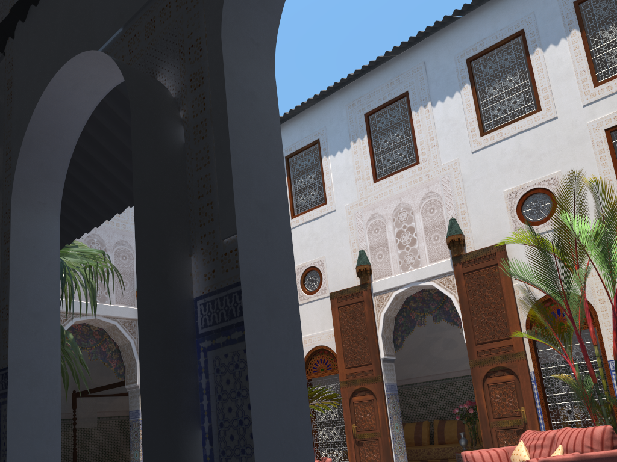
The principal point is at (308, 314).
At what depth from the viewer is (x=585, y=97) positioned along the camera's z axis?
5.08m

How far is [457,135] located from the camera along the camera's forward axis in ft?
19.4

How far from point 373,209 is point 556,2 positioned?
110 inches

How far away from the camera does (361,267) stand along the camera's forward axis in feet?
21.1

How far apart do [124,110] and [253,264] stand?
5.72 feet

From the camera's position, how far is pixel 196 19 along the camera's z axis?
132 centimetres

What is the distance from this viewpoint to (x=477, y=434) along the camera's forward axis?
6405 mm

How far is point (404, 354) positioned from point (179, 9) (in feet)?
25.2

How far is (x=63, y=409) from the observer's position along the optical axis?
8301 mm

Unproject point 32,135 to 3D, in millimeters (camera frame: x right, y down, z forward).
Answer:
(-833, -541, 1591)

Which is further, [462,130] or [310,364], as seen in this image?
[310,364]

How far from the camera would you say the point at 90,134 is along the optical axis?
2.50 metres

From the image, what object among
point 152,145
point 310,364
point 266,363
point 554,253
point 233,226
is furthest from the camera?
point 310,364

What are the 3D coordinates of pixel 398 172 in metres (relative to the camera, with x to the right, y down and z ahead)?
(1.09, -1.71, 6.37)

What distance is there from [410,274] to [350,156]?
188cm

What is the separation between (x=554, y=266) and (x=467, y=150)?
223 cm

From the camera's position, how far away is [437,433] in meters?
7.91

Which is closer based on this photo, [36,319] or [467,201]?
[36,319]

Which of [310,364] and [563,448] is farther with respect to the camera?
[310,364]

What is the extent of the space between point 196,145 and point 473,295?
4724mm

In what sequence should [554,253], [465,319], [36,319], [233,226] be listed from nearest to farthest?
[233,226], [36,319], [554,253], [465,319]

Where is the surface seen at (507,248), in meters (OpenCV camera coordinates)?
(2.04, -0.68, 5.43)

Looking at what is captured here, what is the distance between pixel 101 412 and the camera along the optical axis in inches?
345
